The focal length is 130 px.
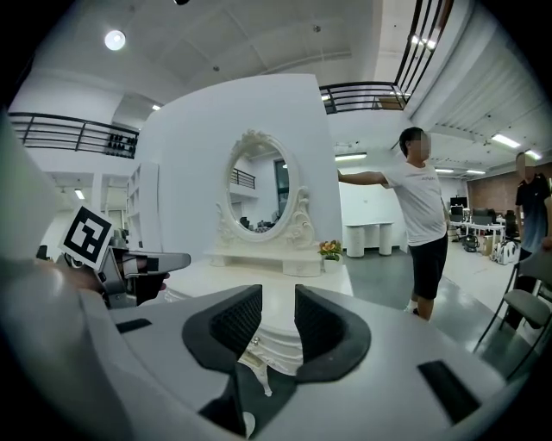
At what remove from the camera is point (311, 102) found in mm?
566

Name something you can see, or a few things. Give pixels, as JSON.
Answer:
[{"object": "small knob", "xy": [255, 340]}]

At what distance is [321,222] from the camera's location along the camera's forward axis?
1.959 ft

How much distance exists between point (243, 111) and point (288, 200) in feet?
2.242

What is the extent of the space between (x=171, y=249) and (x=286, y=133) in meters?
1.353

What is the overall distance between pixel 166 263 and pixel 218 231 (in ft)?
2.011

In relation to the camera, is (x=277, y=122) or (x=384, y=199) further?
(x=384, y=199)

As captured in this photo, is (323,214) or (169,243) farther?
(169,243)

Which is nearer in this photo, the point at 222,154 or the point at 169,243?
the point at 222,154

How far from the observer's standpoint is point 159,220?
1.088 metres

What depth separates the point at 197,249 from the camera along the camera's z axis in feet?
2.886

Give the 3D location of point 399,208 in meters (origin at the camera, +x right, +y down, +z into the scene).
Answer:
(2.757, -0.302, 2.320)

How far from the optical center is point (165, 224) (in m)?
1.044

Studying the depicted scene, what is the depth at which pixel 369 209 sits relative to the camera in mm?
2537

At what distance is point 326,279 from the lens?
0.461m

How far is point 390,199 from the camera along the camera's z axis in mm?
2387

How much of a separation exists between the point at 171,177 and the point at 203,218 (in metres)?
0.641

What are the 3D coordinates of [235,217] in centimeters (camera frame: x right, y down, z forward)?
(-25.2, -2.8, 75.9)
